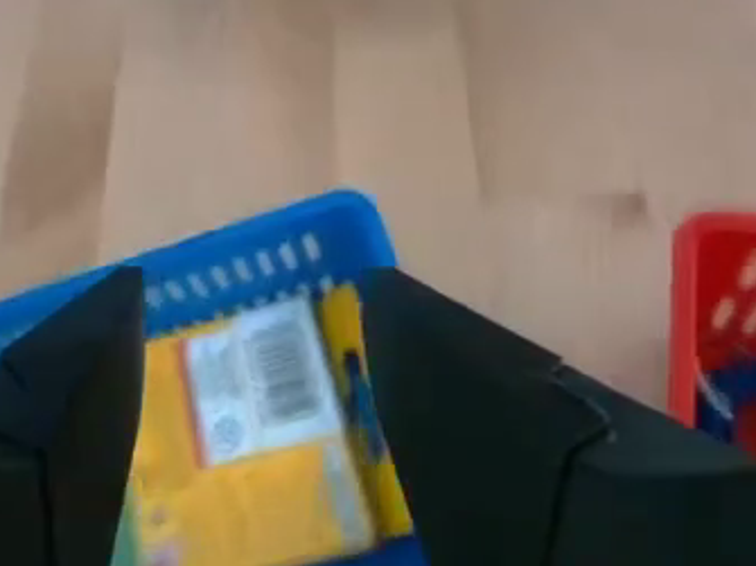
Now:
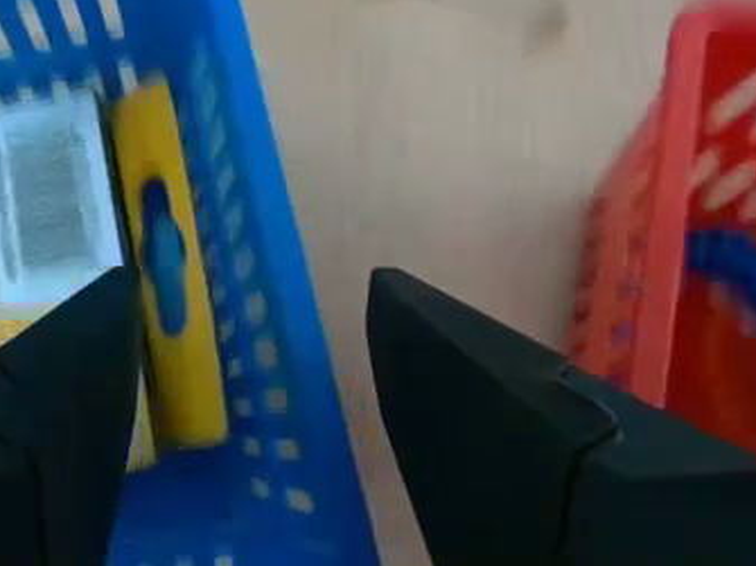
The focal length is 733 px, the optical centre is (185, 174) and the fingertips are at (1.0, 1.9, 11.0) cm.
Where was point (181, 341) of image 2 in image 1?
[381, 463]
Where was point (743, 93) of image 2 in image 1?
[752, 267]
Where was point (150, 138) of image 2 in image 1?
[345, 324]
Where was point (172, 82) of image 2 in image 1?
[354, 288]
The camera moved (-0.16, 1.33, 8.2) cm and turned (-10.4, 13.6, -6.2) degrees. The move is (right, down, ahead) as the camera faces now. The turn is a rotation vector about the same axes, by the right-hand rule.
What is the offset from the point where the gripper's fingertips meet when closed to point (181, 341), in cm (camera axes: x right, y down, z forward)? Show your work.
Match in image 1: (381, 463)
Lens distortion: small, but the parallax is too slight for a reliable depth
Depth: about 12.8 cm
Right of the camera = (x - centre x) * depth / focal length = (181 - 185) * 12.8 / 733 = -0.1 cm
Down from the camera = (y - centre y) * depth / focal length = (341 - 174) * 12.8 / 733 = 2.9 cm
Offset = (right, down, depth) - fingertips = (-0.1, 2.9, 12.8) - (1.0, 1.9, 11.0) = (-1.1, 1.0, 1.8) cm
Would closing now pinch that exact spot? maybe
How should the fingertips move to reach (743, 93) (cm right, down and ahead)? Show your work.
Match in image 1: (752, 267)
Lens distortion: small
Corrected for the turn = (752, 267) rotated by (10.4, -13.6, 6.2) degrees = (504, 173)
Disparity in x = 504 - 743 = -239 px
Pixels from centre = 504 - 185 = 319 px
Depth = (focal length * move right - pixels from centre * move ahead) / disparity = (733 * (-0.16) - 319 * 8.2) / (-239) = (-117.28 - 2615.8) / (-239) = -2733.08 / (-239) = 11.4 cm
Right of the camera = (x - centre x) * depth / focal length = (743 - 185) * 11.4 / 733 = 8.7 cm
Down from the camera = (y - centre y) * depth / focal length = (93 - 174) * 11.4 / 733 = -1.3 cm
Offset = (right, down, depth) - fingertips = (8.7, -1.3, 11.4) - (1.0, 1.9, 11.0) = (7.7, -3.2, 0.4) cm
Would closing now pinch that exact spot? no
